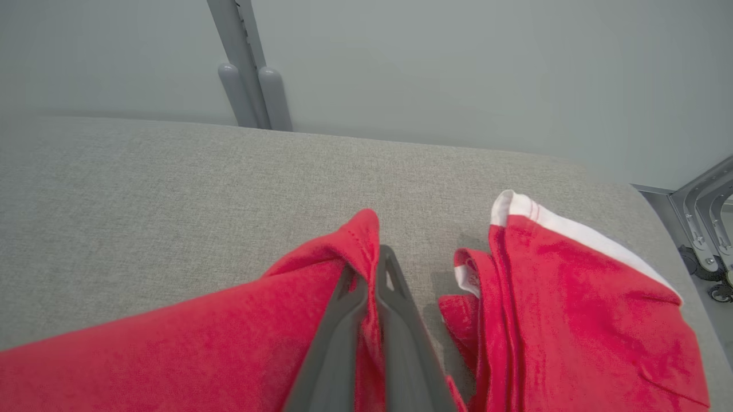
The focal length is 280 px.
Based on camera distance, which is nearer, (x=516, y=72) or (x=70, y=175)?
(x=70, y=175)

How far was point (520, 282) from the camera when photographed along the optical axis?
5.14 inches

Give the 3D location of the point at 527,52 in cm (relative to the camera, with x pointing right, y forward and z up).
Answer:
(25.1, 43.2, 27.3)

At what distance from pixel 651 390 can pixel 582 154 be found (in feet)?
1.989

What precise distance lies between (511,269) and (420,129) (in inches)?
20.22

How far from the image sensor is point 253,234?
19.6cm

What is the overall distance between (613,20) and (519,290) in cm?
49.1

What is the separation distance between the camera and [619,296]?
0.144 metres

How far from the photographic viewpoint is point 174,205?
0.205m

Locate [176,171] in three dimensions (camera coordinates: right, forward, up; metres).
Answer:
(-0.151, 0.224, 0.045)

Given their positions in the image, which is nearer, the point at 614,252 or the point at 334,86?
the point at 614,252

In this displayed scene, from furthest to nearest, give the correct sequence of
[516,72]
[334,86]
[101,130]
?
[334,86] > [516,72] > [101,130]

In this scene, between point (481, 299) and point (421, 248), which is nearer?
point (481, 299)

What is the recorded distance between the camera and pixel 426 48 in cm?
44.5

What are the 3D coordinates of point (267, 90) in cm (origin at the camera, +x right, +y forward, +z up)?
(-18.5, 52.9, 25.8)

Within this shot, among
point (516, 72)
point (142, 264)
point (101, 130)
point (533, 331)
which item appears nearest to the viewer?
point (533, 331)

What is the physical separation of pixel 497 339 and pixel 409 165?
168mm

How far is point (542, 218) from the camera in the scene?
14.8 cm

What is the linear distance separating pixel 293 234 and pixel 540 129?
22.59 inches

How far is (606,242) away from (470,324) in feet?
0.297

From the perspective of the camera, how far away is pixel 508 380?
114mm

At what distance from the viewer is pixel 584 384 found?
12.1 centimetres

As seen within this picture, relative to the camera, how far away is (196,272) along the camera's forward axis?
7.01 inches
